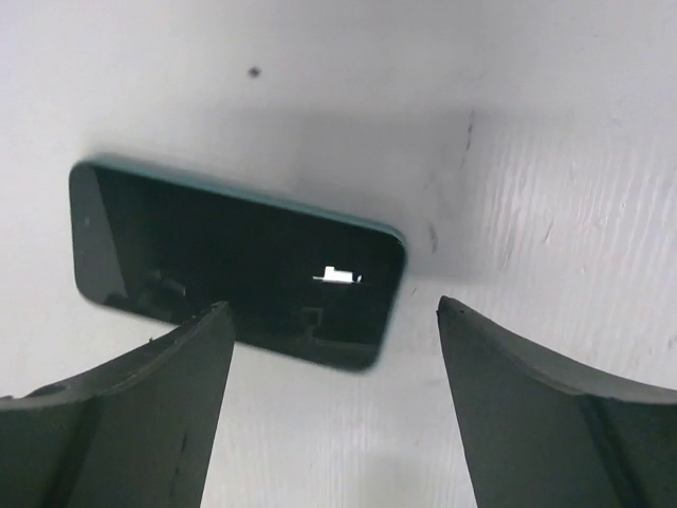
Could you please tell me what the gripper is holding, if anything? Nothing; the gripper is empty.
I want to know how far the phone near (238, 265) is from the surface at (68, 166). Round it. ~9 cm
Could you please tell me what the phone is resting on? The phone is on a white, scuffed surface.
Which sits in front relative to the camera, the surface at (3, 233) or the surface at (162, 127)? the surface at (162, 127)
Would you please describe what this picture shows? A dark smartphone lies on a scuffed white surface, with two dark gripper fingers reaching in from the bottom of the view.
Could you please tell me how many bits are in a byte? Eight bits.
